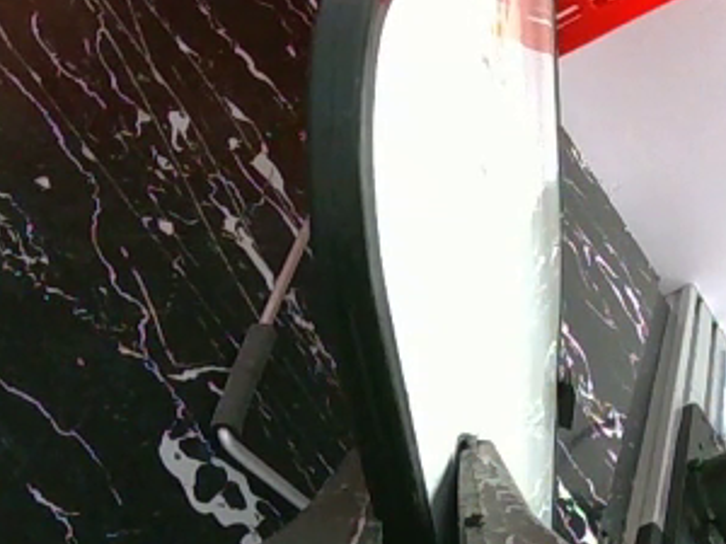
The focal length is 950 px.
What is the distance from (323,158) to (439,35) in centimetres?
4.6

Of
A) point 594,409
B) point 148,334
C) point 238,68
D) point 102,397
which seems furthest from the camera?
point 594,409

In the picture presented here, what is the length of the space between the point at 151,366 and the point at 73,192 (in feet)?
0.211

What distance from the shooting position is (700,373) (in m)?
0.752

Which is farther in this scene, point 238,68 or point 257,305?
point 238,68

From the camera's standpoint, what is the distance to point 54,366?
0.919 feet

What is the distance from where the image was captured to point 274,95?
45.2 cm

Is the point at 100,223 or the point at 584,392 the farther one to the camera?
the point at 584,392

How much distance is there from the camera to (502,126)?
197 mm

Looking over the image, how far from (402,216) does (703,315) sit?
2.646 ft

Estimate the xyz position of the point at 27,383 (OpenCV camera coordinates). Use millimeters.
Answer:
(-94, 32, 270)

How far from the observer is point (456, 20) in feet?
0.476

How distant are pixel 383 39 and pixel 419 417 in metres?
0.041

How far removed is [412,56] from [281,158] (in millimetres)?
320

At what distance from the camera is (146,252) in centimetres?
33.4

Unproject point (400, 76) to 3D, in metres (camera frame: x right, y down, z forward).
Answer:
(0.004, -0.021, 0.106)

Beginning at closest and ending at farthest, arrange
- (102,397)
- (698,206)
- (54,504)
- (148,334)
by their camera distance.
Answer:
(54,504)
(102,397)
(148,334)
(698,206)

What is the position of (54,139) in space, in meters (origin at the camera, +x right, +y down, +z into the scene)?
(-0.102, -0.044, 0.326)

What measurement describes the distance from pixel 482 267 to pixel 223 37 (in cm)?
30.7

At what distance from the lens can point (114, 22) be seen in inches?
15.13

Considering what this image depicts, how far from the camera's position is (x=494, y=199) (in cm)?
18.6

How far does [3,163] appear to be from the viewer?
0.304 meters
